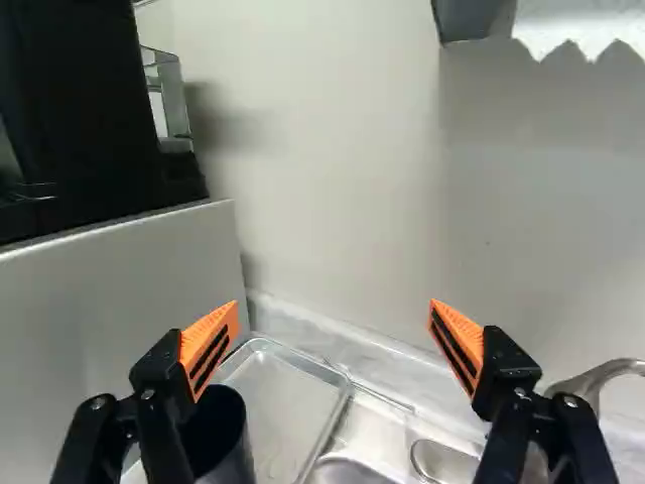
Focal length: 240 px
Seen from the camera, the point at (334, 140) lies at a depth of 14.0 inches.
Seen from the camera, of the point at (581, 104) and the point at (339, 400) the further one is the point at (339, 400).
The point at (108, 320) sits 10.7 inches from the camera.
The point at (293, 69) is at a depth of 13.5 inches.
